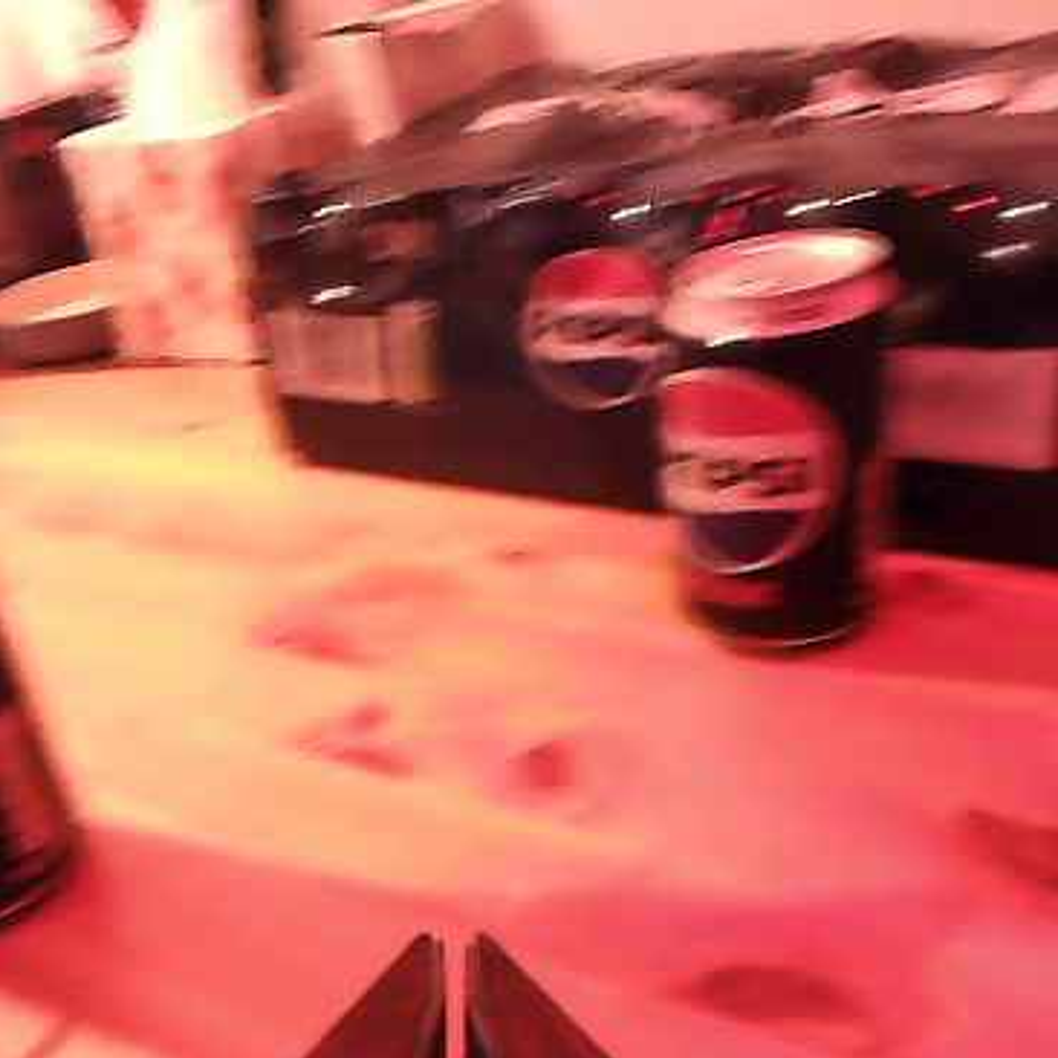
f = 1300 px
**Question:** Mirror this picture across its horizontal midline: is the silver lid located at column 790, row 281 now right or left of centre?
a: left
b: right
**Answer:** b

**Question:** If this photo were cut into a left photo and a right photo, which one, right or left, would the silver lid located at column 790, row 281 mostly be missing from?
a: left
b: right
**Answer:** a

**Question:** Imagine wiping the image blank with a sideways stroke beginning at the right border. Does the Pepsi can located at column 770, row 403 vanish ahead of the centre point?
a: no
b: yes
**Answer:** b

